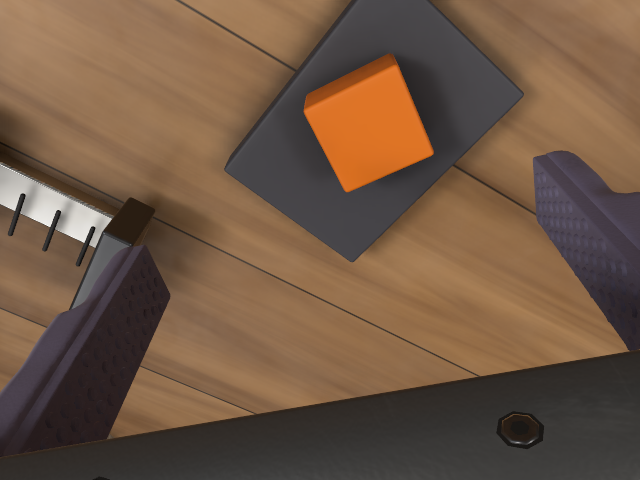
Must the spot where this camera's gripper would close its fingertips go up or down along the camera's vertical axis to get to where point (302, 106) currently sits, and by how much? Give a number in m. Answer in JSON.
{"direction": "up", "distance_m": 0.070}

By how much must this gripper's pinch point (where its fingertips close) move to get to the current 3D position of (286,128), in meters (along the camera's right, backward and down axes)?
(-0.023, -0.139, -0.059)

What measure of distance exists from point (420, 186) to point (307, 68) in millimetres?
93

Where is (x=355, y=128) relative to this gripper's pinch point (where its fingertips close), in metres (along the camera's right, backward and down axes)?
(0.013, -0.107, -0.053)

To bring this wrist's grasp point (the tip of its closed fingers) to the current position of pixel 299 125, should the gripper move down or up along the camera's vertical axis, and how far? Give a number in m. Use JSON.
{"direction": "up", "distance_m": 0.061}

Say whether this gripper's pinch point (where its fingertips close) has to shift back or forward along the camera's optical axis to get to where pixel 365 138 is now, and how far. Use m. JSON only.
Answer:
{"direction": "forward", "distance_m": 0.109}

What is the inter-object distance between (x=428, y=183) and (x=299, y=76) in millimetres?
95

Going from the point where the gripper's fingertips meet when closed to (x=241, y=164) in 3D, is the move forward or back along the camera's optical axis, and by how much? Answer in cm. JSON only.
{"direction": "forward", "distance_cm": 15.0}

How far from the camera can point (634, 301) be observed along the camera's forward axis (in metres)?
0.095

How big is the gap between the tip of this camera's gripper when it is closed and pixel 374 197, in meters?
0.162

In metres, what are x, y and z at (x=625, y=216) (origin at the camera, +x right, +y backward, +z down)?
(0.061, -0.104, -0.005)

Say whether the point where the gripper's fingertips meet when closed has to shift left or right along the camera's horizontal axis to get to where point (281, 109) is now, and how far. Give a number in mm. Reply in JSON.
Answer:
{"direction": "left", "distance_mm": 26}

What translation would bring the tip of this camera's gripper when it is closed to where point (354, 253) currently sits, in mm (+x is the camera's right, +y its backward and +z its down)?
(17, -178, 11)

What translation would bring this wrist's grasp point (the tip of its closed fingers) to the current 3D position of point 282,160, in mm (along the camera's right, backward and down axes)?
(-26, -148, -43)

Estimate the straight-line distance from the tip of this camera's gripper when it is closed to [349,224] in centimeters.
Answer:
16.9

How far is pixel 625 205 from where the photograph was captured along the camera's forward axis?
0.354ft

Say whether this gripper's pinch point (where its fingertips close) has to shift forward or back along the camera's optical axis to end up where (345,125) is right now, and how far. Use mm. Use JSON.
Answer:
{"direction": "forward", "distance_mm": 106}

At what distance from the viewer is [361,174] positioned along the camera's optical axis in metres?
0.272

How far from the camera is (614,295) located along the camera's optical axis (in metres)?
0.104

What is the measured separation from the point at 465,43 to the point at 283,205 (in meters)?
0.133
